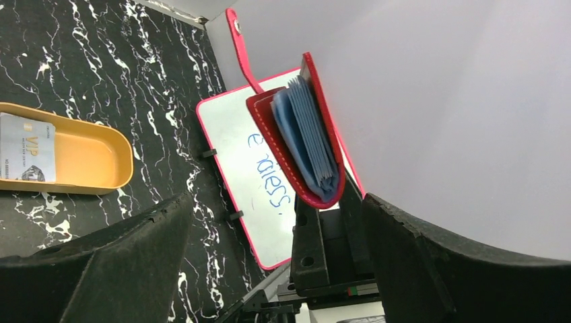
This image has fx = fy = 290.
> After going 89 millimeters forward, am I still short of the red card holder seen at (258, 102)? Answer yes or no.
no
